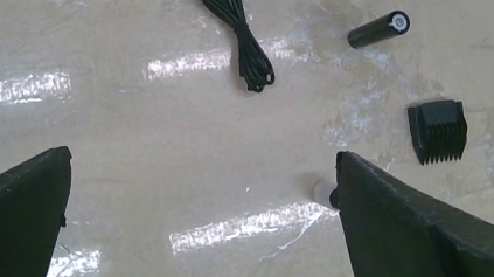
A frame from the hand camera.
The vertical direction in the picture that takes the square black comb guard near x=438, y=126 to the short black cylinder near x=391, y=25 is up.
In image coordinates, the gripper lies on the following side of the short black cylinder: left.
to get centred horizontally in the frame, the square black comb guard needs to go left.
